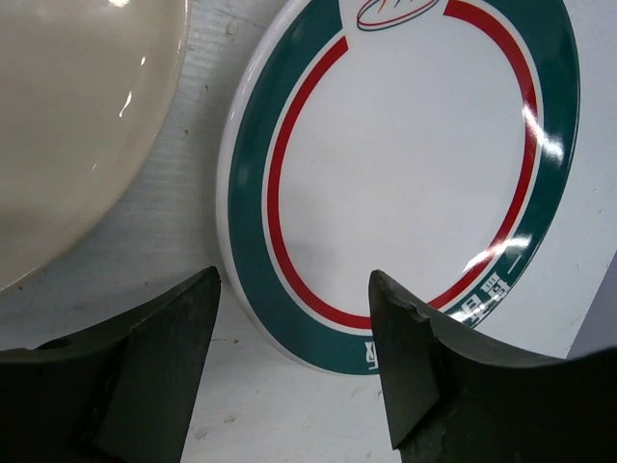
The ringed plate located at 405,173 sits 19 cm from the camera.
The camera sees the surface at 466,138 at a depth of 20 cm.
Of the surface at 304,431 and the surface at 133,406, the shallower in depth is the surface at 133,406.
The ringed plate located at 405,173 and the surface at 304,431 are 16 cm apart.
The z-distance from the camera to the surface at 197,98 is 14 cm.
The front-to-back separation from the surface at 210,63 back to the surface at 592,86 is 10 cm.
